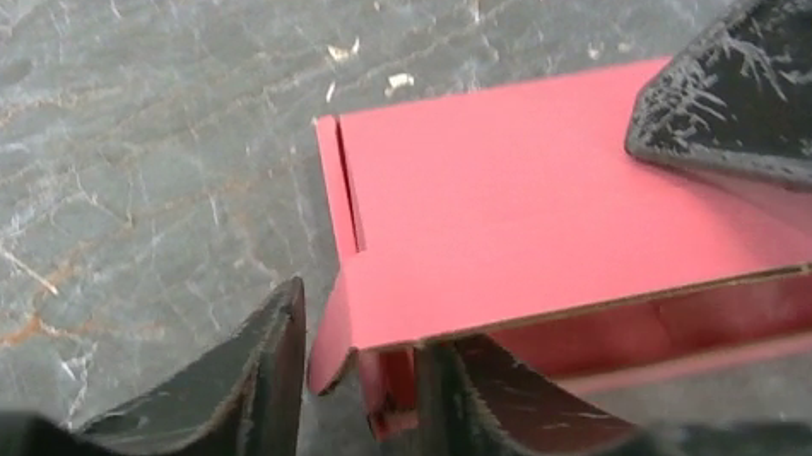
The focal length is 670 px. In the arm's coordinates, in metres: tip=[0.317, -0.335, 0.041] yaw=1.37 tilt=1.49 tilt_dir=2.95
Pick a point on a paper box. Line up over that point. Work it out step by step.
Paper box: pixel (501, 166)
Where the gripper would land: (367, 348)
Error right in the picture ≈ 0.031 m
Error up in the picture ≈ 0.018 m
Picture right, in the arm's axes = (cos(yaw), sin(yaw)) = (cos(1.37), sin(1.37)) = (0.199, 0.980)
Picture up, in the arm's axes = (-sin(yaw), cos(yaw)) = (-0.980, 0.199)
Move = error right * picture right + error up * picture up = 0.031 * (0.199, 0.980) + 0.018 * (-0.980, 0.199) = (-0.011, 0.034) m
Target = tip + move = (0.317, -0.335) + (-0.011, 0.034) = (0.306, -0.301) m
Distance to move = sqrt((-0.011)^2 + 0.034^2) = 0.036 m
Lined up to begin with (within 0.02 m)? 0.036 >= 0.02, so no
